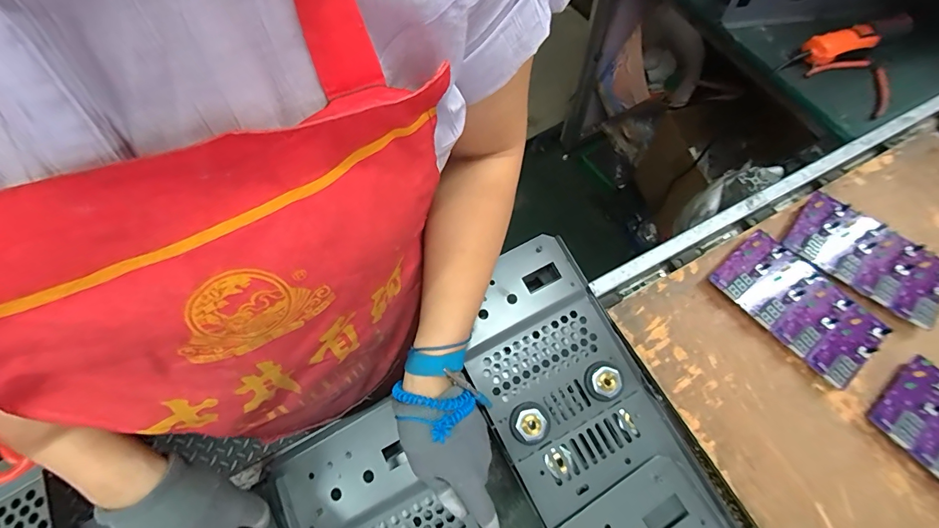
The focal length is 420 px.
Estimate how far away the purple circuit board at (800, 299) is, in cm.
53.9
